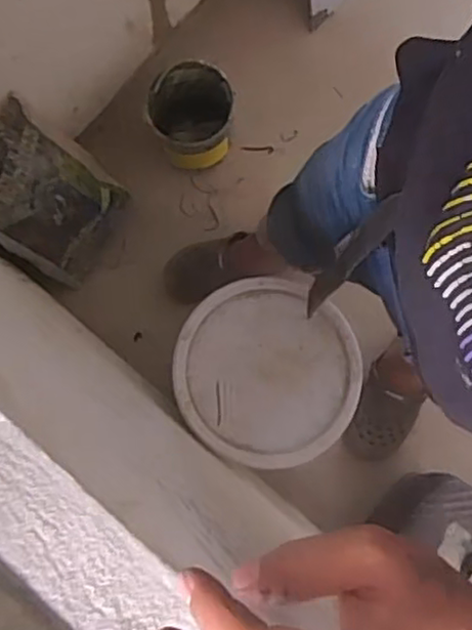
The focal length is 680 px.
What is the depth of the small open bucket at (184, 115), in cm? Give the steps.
Endpoints: (189, 60), (189, 170)
Actual span: about 22.1 cm
Span in pixels = 170 - 60 = 110 px
Distance from the camera = focal length * actual span / span in pixels = 680 * 22.1 / 110 = 136.6 cm
